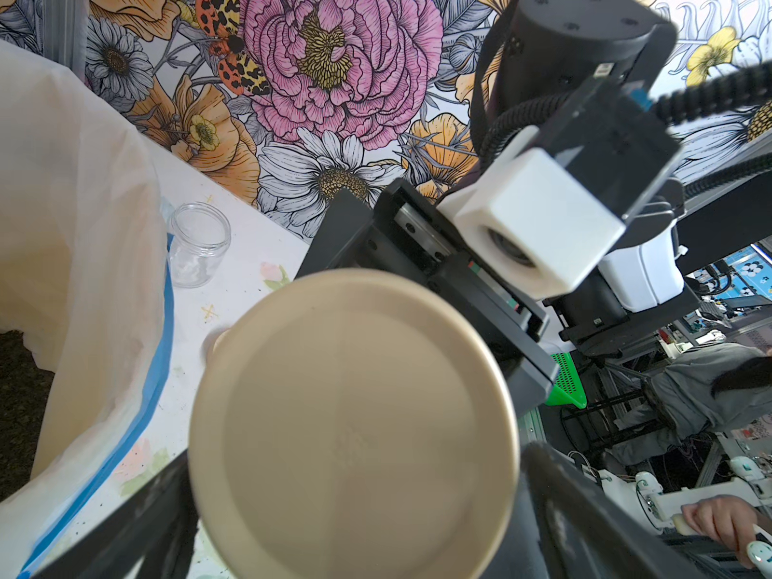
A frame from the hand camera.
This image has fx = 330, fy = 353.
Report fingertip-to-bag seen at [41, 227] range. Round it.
12 inches

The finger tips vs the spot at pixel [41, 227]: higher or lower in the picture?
lower

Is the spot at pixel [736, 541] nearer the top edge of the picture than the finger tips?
no

